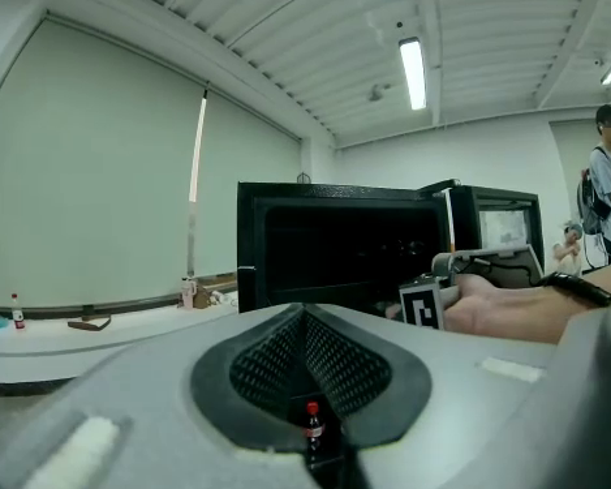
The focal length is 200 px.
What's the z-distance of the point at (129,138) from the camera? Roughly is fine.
~1.1m
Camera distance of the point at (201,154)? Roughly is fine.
~1.6m
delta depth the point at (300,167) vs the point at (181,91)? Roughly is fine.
~1.7m
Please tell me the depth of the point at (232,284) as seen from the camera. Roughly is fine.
~2.1m
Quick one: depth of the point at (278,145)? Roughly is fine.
~2.5m
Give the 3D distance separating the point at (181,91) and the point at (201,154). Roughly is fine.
~0.7m
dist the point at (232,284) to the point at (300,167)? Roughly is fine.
~2.1m
